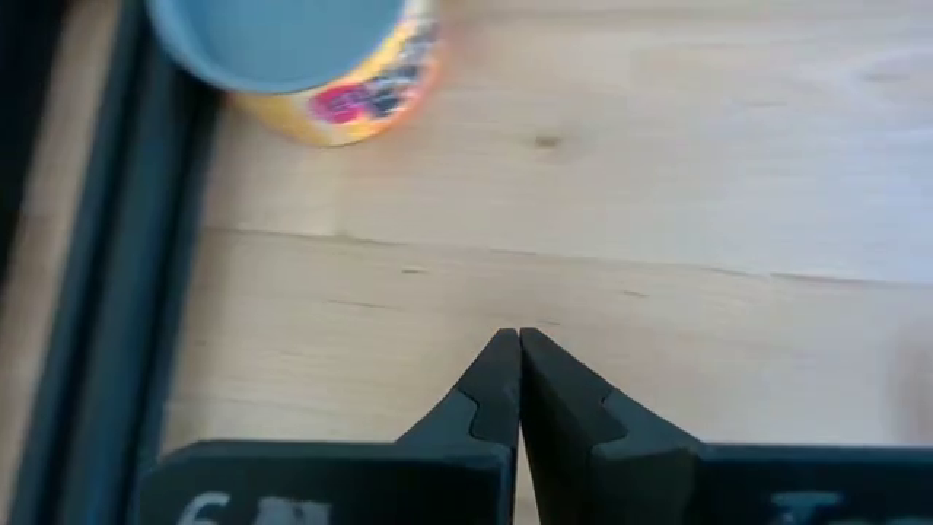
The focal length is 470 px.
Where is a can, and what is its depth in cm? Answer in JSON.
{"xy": [325, 64], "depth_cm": 10.5}
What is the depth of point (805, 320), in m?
0.119
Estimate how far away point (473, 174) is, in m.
0.130
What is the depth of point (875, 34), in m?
0.127
